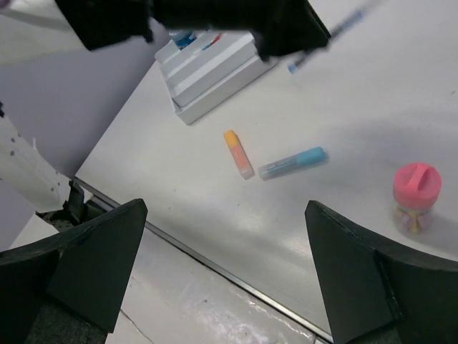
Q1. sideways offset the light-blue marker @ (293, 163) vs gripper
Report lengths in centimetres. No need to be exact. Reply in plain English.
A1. The side offset from the fingertips to the light-blue marker @ (293, 163) works out to 10 cm to the right.

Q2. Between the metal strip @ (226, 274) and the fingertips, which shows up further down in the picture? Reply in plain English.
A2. In the picture, the metal strip @ (226, 274) appears further down.

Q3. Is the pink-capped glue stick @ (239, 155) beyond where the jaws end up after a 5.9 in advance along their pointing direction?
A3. Yes

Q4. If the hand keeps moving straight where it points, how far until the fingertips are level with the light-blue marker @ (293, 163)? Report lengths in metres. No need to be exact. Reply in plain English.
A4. The remaining forward travel before the fingers are even with the light-blue marker @ (293, 163) is 0.24 m.

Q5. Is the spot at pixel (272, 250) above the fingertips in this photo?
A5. No.

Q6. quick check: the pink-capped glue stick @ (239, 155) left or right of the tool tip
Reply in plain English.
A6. The lateral correction needed for the pink-capped glue stick @ (239, 155) is to the right.

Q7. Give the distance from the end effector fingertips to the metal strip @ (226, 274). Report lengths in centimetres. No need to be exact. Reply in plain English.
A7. The gap between the jaw tips and the metal strip @ (226, 274) is about 34 cm.

